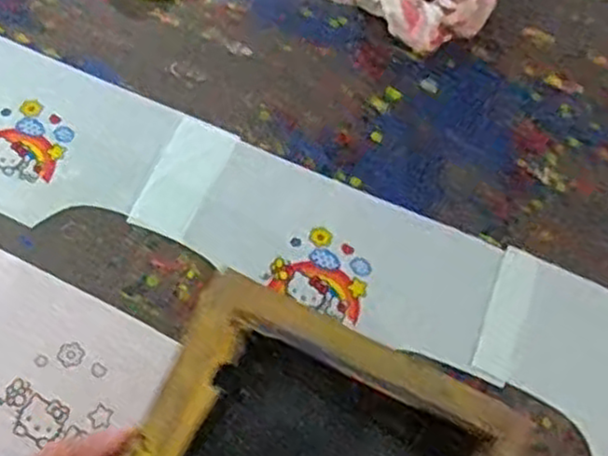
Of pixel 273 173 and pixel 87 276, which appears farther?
pixel 273 173

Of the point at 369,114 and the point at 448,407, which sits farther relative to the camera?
the point at 369,114

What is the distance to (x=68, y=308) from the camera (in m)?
0.528

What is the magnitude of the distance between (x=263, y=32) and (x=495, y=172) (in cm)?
25.4

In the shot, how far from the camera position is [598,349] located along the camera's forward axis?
624mm

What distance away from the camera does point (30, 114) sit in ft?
2.032

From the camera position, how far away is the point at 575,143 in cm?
73.1

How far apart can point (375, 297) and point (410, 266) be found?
43mm

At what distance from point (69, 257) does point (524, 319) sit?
1.208 ft

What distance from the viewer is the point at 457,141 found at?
70.8 cm

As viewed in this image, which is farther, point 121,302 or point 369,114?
point 369,114

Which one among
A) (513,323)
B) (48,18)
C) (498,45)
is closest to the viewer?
(513,323)

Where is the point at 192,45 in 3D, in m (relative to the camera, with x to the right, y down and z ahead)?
(-0.109, -0.175, 0.706)

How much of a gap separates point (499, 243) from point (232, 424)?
0.958 feet

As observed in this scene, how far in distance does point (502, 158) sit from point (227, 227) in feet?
0.872

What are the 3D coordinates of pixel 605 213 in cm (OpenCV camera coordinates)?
(25.8, -1.0, 70.0)

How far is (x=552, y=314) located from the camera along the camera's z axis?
0.630 m

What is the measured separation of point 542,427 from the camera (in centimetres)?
57.5

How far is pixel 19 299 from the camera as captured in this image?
0.522 metres

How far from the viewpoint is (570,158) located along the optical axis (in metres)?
0.720

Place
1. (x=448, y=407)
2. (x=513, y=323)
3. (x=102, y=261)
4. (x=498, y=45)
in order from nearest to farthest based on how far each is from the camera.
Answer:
(x=448, y=407), (x=102, y=261), (x=513, y=323), (x=498, y=45)

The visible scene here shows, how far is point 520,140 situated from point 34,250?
0.449 meters

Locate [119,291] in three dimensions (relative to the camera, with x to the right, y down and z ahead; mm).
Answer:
(-143, 49, 545)
